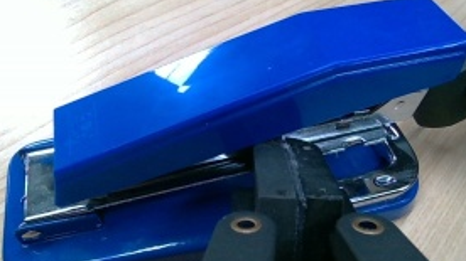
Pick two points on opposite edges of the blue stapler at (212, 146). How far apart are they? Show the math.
Real size: about 12.5 cm
Edge pixels: (7, 195), (411, 99)
Apparent size = sqrt((411 - 7)^2 + (195 - 99)^2) = 415 px
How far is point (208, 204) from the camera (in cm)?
11.0
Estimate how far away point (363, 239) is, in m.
0.057
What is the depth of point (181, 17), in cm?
18.8
